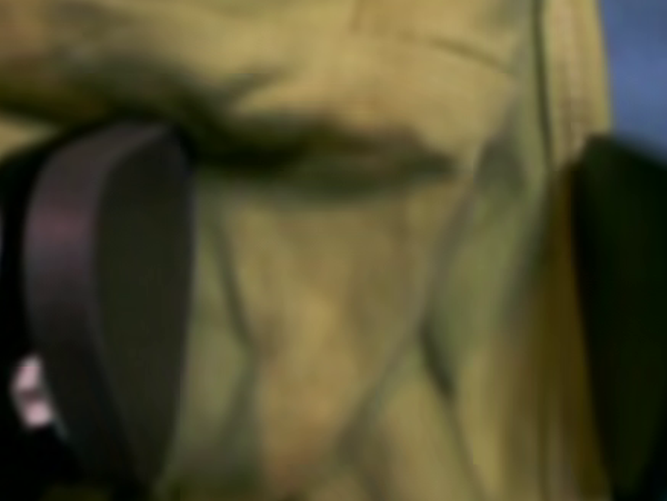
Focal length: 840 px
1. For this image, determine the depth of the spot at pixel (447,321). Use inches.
4.0 in
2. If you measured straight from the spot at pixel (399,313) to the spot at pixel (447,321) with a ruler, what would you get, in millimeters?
6 mm
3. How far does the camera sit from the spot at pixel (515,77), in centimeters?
9.8 cm
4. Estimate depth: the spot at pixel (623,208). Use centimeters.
8.6 cm
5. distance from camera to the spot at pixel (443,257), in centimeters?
10.0 cm
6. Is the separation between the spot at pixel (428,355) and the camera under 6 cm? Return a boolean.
false
